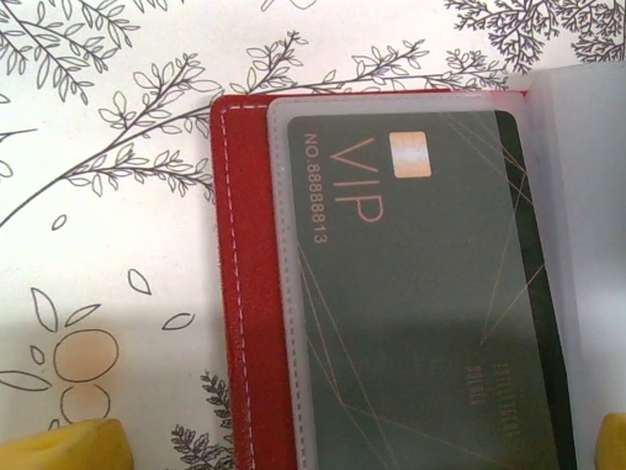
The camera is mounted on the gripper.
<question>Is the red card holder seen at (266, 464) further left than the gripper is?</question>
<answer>yes</answer>
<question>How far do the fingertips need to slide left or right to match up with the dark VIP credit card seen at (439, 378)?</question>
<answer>right 1.5 cm</answer>
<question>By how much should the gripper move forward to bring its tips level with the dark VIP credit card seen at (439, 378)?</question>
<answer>0.8 cm</answer>
